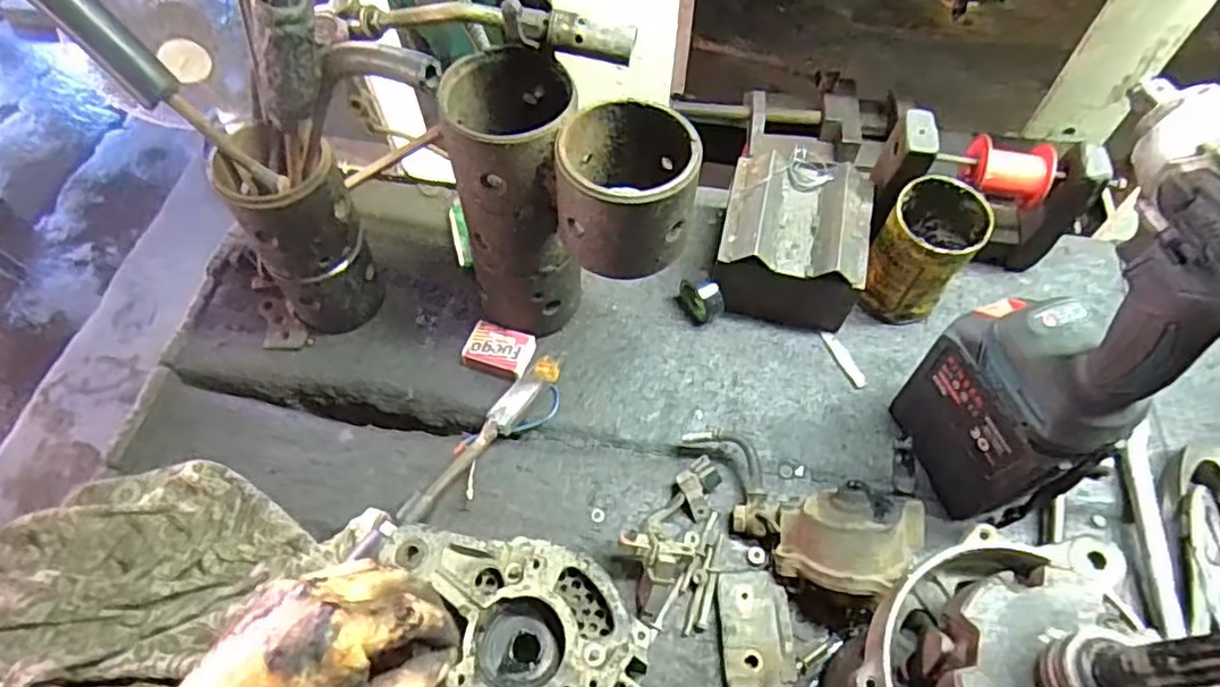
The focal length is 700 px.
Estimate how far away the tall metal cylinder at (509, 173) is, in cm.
53.3
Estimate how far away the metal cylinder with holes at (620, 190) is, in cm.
45.1
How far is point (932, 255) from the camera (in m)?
0.558
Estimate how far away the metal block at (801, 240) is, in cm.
61.2
